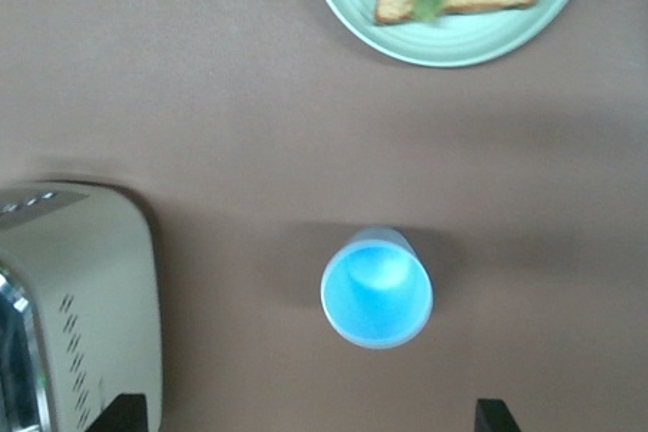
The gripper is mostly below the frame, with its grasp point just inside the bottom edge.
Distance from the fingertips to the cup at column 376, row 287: 303 millimeters.
